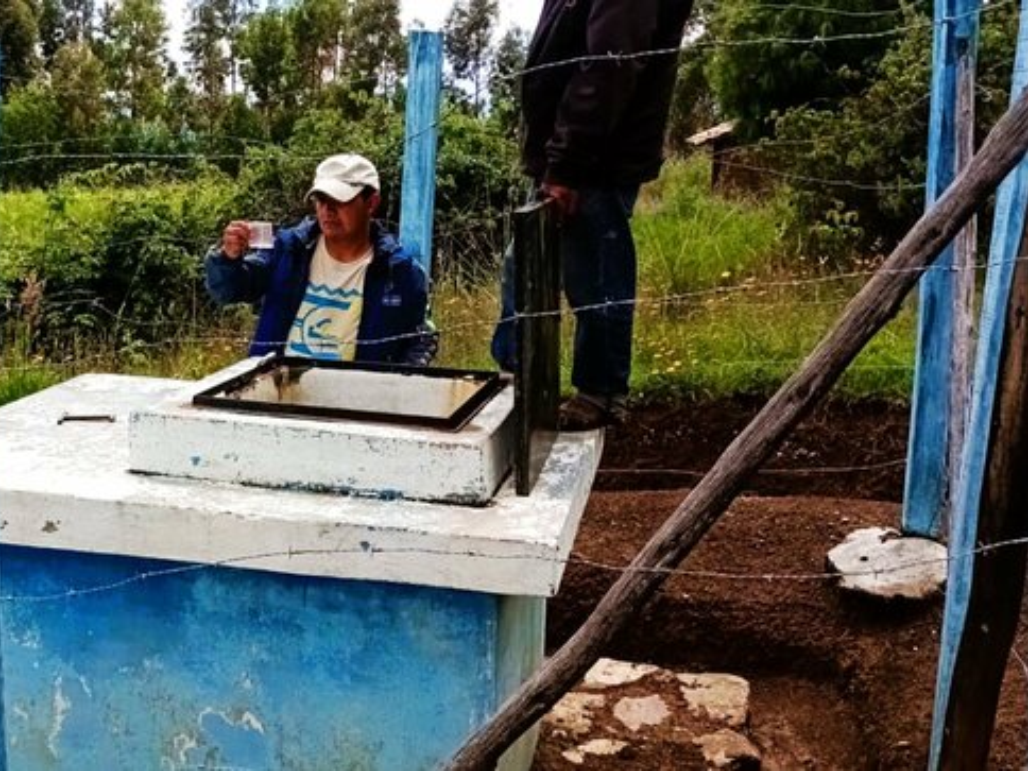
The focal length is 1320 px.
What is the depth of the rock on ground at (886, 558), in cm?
401.6
